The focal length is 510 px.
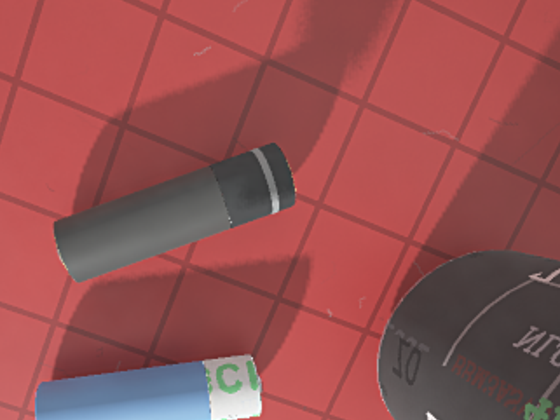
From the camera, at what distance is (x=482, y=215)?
0.440ft

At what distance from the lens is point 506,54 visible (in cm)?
13.2

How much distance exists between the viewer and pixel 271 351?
0.406ft

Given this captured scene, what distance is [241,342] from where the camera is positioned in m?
0.122

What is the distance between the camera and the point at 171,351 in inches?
4.63

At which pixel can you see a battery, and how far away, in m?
[147, 399], 0.103 m

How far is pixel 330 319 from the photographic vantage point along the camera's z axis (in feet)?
0.416

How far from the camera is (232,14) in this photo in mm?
116

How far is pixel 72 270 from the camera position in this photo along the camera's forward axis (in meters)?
0.098
